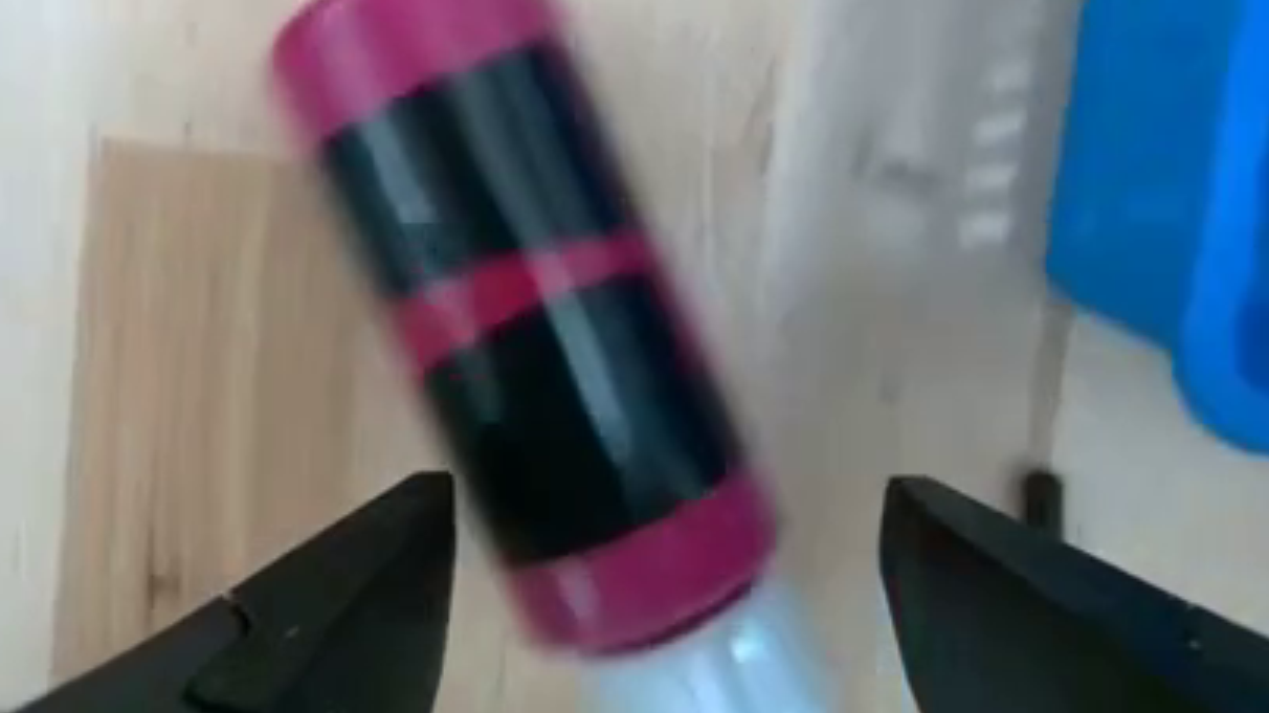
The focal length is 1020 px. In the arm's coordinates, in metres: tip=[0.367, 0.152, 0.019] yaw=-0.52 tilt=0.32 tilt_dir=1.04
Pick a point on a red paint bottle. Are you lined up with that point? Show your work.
Red paint bottle: pixel (526, 337)
Spot straight below the gripper: (675, 516)
Gap right in the image: about -0.017 m
Gap up in the image: about 0.019 m
Image right, in the arm's axes = (cos(yaw), sin(yaw)) = (cos(-0.52), sin(-0.52)) = (0.868, -0.497)
Image up, in the arm's axes = (-sin(yaw), cos(yaw)) = (0.497, 0.868)
Move = gap right * image right + gap up * image up = -0.017 * (0.868, -0.497) + 0.019 * (0.497, 0.868) = (-0.005, 0.025) m
Goal = tip + move = (0.367, 0.152) + (-0.005, 0.025) = (0.362, 0.177) m
Distance to move = sqrt((-0.005)^2 + 0.025^2) = 0.025 m
Lined up (within 0.02 m)? 0.025 >= 0.02, so no
